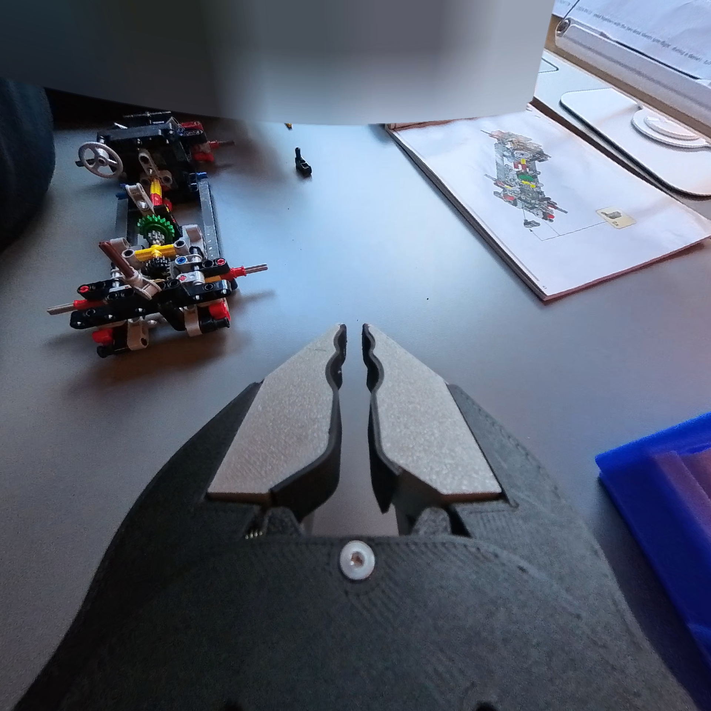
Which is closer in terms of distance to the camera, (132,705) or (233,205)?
(132,705)

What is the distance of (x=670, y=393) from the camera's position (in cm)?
18.9

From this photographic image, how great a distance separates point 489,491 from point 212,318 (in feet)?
0.582

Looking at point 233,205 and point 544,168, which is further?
point 544,168

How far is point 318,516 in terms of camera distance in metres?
0.149

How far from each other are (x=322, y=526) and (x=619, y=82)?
44.6cm

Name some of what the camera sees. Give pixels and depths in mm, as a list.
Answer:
- partly built toy car chassis [154,246]: 199 mm
- blue bin [661,519]: 117 mm

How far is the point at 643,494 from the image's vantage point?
0.401 ft

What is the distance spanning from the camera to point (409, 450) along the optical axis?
7.4 centimetres

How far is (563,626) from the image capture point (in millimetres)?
43

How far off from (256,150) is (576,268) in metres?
0.321

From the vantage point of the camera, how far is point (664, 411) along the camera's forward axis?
7.19 inches

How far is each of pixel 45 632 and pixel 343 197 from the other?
0.325 m

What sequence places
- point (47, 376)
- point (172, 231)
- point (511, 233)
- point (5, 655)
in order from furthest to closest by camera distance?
point (511, 233)
point (172, 231)
point (47, 376)
point (5, 655)

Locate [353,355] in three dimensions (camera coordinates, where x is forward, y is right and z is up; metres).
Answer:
(0.195, -0.001, 0.000)

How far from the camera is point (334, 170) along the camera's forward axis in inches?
11.68

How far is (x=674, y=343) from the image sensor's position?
8.19 inches

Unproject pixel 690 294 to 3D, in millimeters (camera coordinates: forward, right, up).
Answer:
(231, 259, 47)
